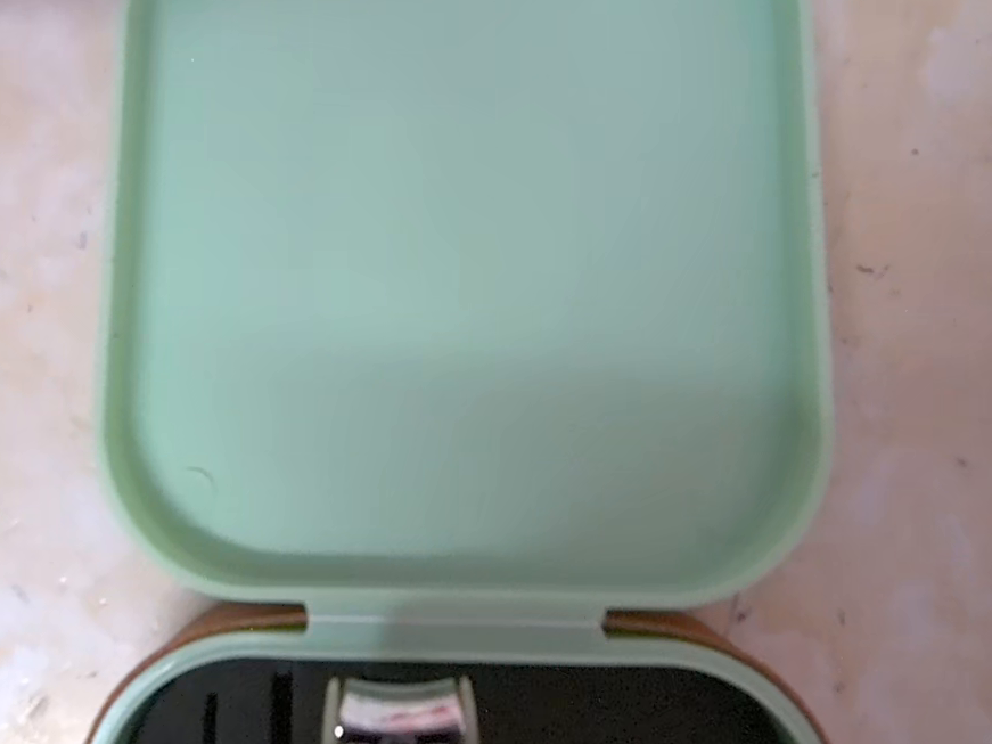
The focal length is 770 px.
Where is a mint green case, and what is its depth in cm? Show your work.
Location: (466, 414)
Edge pixels: (101, 423), (831, 416)
Apparent size = √((831 - 101)² + (423 - 416)²) = 730 px
Physical size ≈ 12.2 cm
Depth = focal length · physical size / apparent size = 770 · 12.2 / 730 = 12.9 cm
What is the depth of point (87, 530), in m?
0.132
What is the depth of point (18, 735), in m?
0.131
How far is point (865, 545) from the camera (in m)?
0.127
